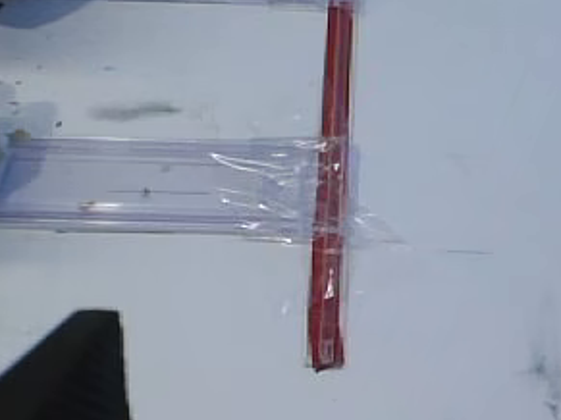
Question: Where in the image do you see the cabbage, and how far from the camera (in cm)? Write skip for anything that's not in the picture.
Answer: skip

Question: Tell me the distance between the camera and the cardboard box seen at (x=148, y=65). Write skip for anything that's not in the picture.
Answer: skip

Question: Tell me the distance from the viewpoint to the red strip seen at (x=338, y=58). Write skip for anything that's not in the picture.
Answer: 36.8 cm

